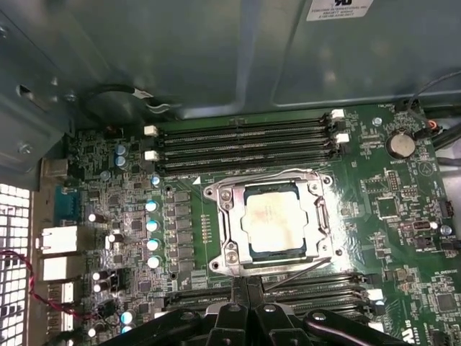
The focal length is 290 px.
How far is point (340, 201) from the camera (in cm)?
22.7
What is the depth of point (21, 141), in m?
0.159
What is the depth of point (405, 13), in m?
0.145
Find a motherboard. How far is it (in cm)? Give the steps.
Location: (192, 205)
Edge pixels: (56, 224), (452, 224)
Apparent size = 452 - 56 = 396 px
Actual size ~ 30.6 cm
Distance = focal length * actual size / apparent size = 290 * 30.6 / 396 = 22.4 cm
